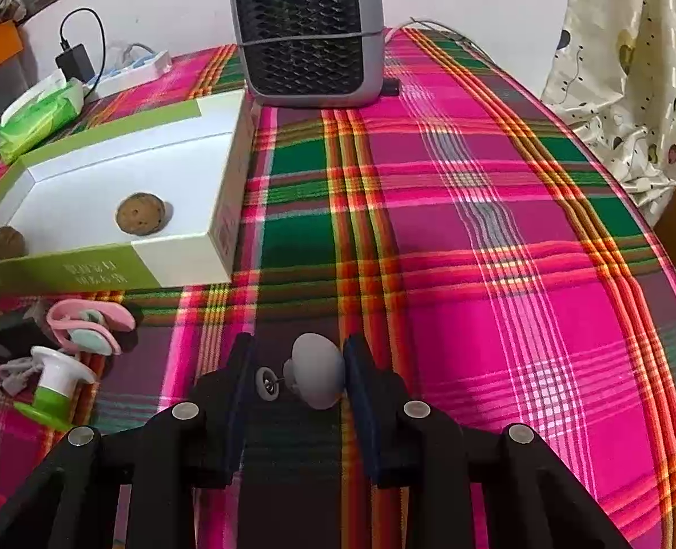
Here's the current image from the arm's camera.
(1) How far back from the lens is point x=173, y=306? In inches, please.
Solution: Depth: 6.2 inches.
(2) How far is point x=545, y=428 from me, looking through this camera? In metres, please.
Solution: Estimated at 0.113 metres.
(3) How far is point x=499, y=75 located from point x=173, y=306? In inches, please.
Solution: 15.5 inches or so.
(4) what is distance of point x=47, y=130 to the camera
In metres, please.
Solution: Estimated at 0.300 metres.
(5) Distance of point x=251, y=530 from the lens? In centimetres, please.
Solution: 9.7 centimetres, roughly.
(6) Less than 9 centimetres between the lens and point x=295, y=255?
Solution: no
